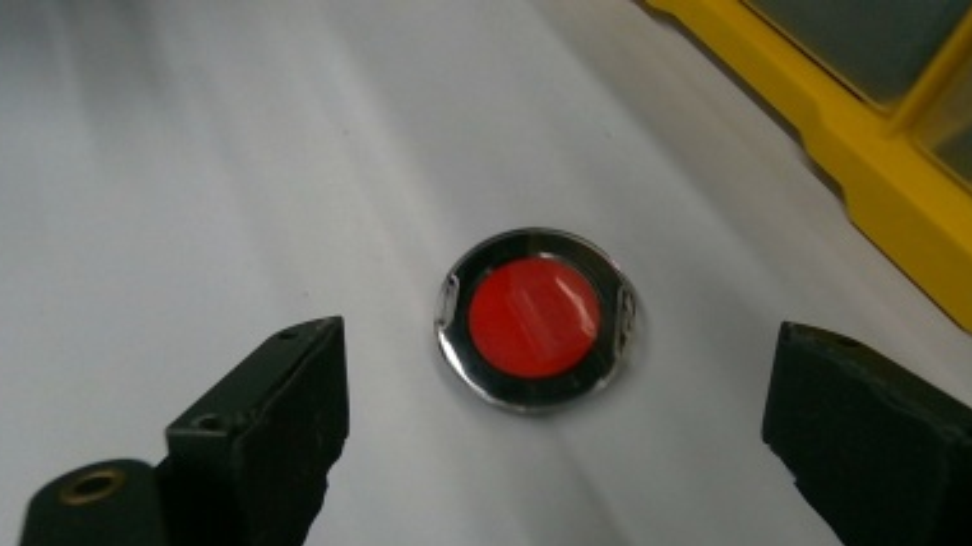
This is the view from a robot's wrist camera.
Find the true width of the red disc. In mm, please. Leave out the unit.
40
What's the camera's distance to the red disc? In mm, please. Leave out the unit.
173
